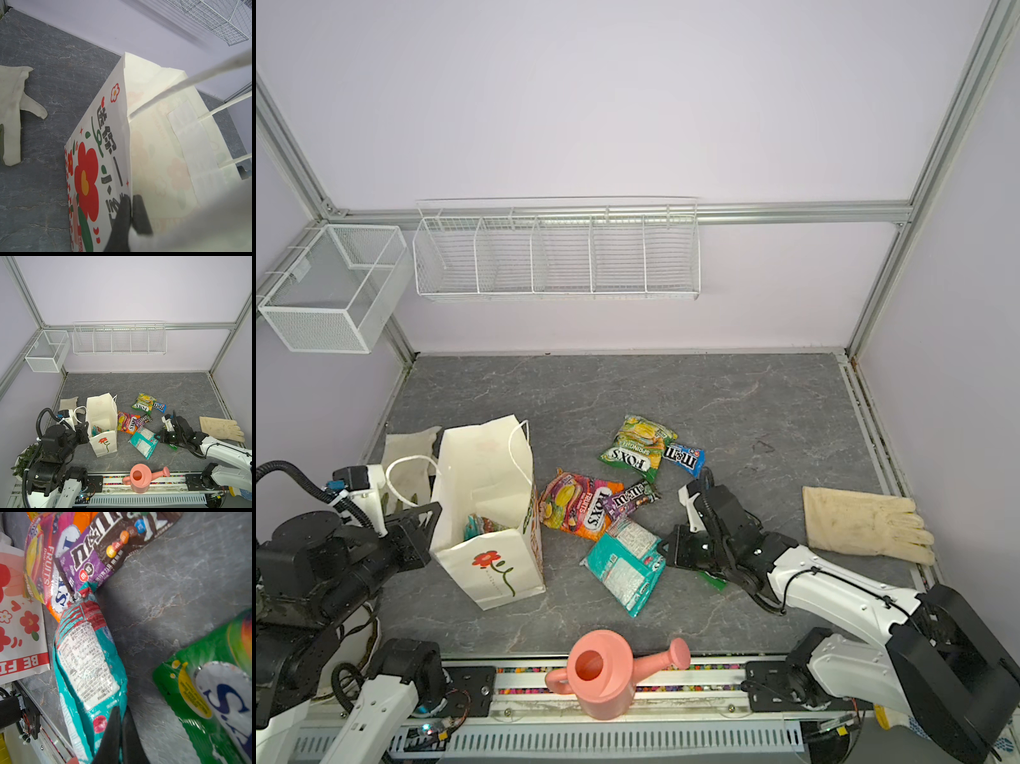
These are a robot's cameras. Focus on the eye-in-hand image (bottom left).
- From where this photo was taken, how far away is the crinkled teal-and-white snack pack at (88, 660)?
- Around 9.9 cm
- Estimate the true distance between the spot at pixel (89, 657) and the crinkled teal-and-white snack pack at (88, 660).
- Around 0.2 cm
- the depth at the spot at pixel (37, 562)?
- Around 18.3 cm
